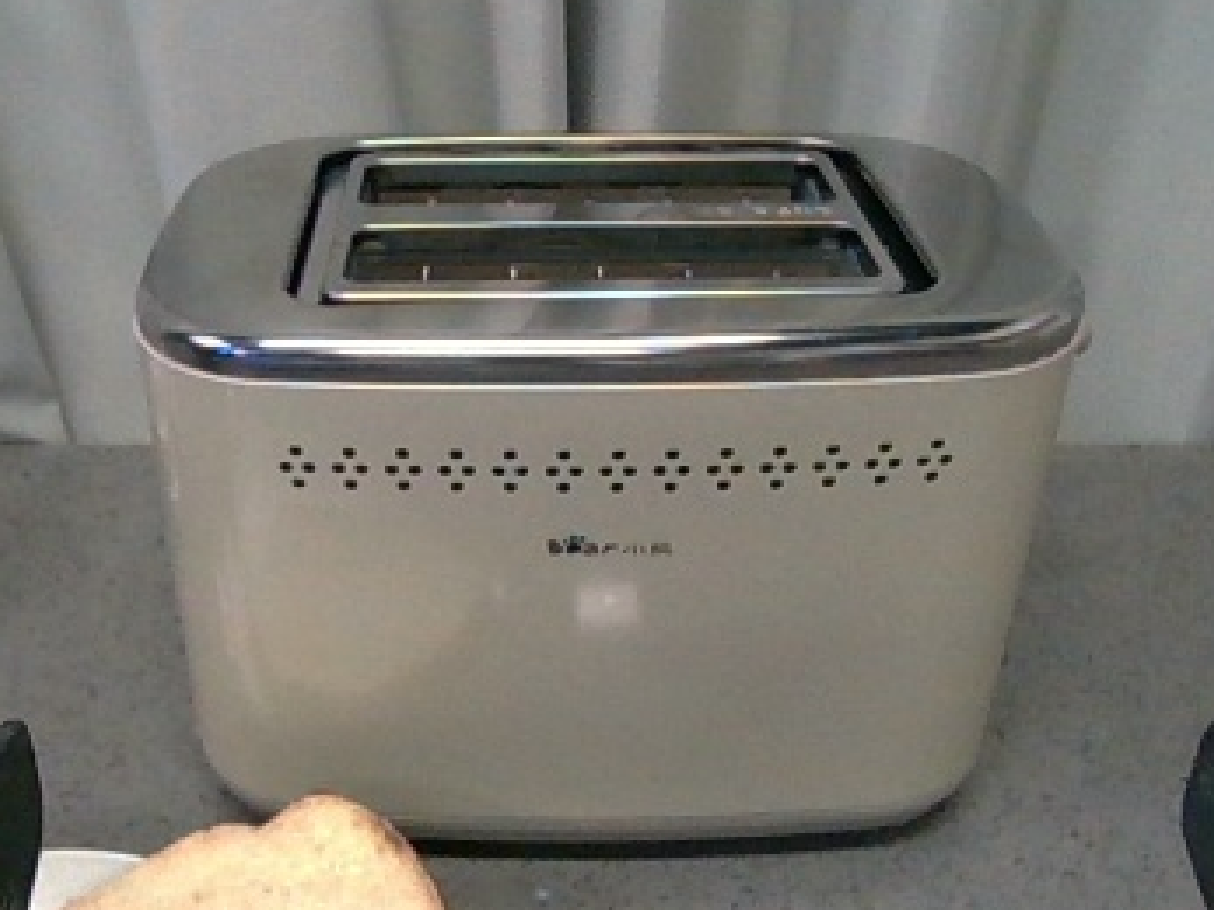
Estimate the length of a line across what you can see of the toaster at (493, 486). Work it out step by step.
Actual size ≈ 23.3 cm
Endpoints: (166, 486), (1040, 486)
Apparent size = 1040 − 166 = 874 px
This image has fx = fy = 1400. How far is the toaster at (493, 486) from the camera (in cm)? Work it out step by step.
Depth = focal length × actual size / apparent size = 1400 × 23.3 / 874 = 37.3 cm
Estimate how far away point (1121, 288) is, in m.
0.627
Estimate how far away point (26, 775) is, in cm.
9.7
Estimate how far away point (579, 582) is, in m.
0.367
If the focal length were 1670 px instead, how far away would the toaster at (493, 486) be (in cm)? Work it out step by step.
Depth = focal length × actual size / apparent size = 1670 × 23.3 / 874 = 44.5 cm
